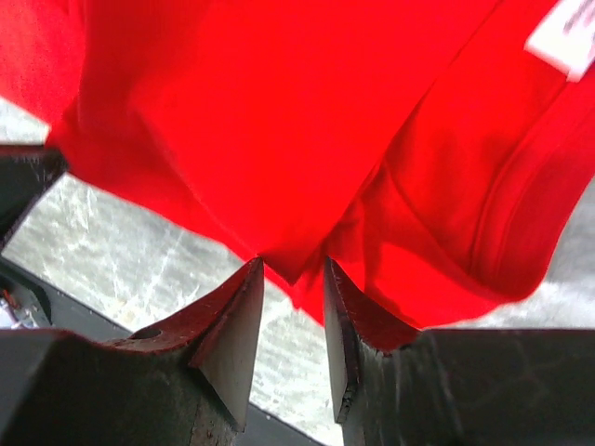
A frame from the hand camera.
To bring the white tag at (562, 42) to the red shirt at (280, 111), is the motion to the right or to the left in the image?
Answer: left
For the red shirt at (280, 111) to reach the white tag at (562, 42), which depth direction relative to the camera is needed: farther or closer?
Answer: closer
